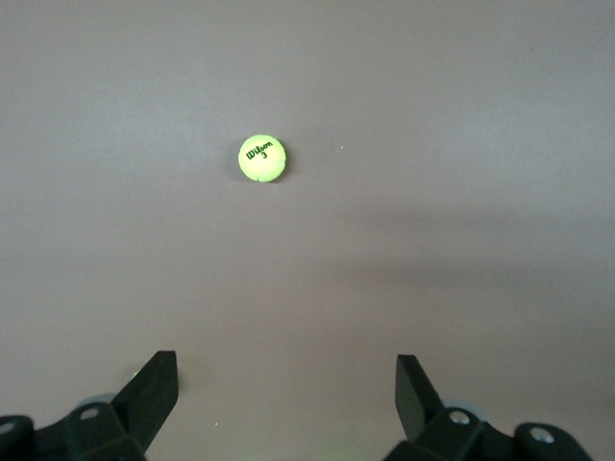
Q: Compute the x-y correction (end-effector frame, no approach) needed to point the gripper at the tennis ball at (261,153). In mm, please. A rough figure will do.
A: Left: 59 mm, up: 144 mm.
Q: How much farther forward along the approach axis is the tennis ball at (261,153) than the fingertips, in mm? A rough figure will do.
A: About 373 mm.
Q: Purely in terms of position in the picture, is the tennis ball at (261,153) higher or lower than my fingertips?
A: Higher.
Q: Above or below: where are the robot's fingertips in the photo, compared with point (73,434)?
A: Above.
